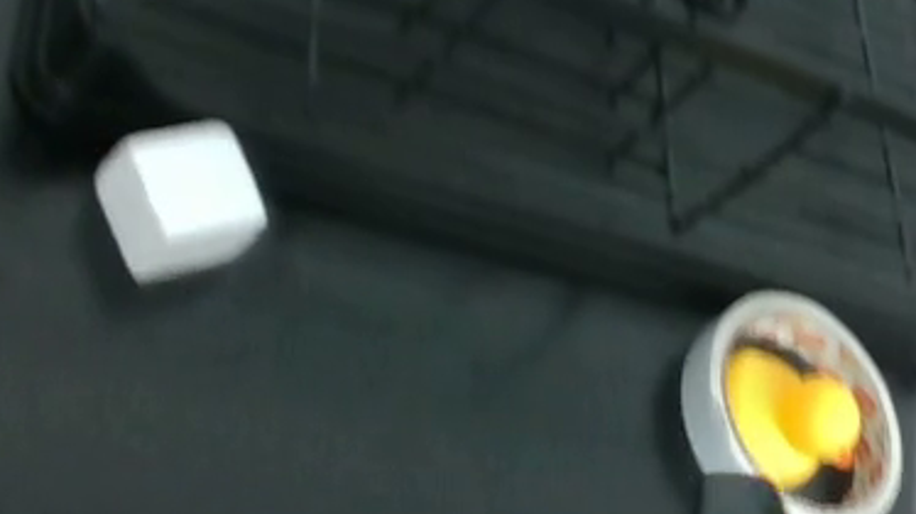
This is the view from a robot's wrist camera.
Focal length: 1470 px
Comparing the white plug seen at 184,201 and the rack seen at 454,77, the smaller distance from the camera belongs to the white plug.
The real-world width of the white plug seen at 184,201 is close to 1.8 inches.
